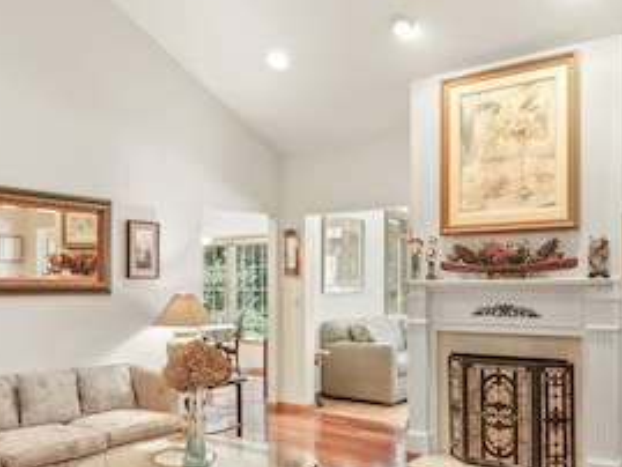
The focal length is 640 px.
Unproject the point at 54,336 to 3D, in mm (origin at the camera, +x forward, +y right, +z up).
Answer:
(4726, -1933, -792)

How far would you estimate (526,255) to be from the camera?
455 centimetres

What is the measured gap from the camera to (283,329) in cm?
685

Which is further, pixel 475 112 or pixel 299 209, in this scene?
pixel 299 209

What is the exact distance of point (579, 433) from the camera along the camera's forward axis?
4.33m

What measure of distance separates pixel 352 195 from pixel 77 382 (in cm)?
313

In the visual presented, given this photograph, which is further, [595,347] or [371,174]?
[371,174]

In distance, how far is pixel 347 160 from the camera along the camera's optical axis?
21.2 ft

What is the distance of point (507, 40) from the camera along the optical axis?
4631 mm

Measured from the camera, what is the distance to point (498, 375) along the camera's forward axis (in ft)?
15.1

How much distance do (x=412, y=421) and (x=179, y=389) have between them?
8.41ft

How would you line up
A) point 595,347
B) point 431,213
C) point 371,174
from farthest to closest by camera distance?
point 371,174, point 431,213, point 595,347

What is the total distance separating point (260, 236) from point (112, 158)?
426 centimetres

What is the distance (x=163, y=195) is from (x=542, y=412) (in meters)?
3.53

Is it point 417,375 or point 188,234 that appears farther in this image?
point 188,234

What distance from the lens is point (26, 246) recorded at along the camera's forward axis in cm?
461

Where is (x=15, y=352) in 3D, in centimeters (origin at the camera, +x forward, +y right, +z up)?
(445, -211, -86)

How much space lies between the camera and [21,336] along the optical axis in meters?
4.51

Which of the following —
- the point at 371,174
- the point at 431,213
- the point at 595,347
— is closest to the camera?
the point at 595,347

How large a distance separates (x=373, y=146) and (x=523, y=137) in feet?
6.14

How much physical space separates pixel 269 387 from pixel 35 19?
164 inches

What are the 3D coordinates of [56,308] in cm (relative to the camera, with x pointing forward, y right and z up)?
(477, -193, -59)

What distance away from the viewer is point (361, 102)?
18.9 ft
